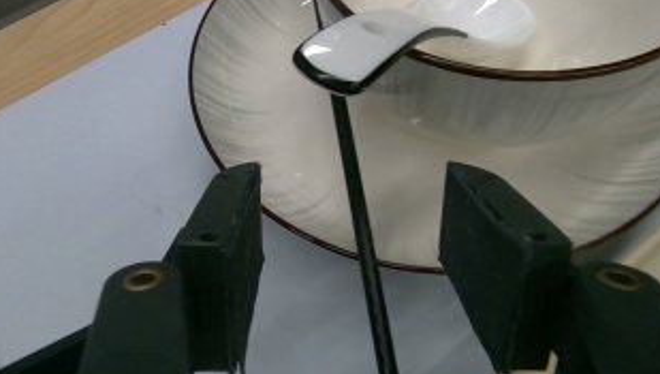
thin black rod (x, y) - x=364, y=246
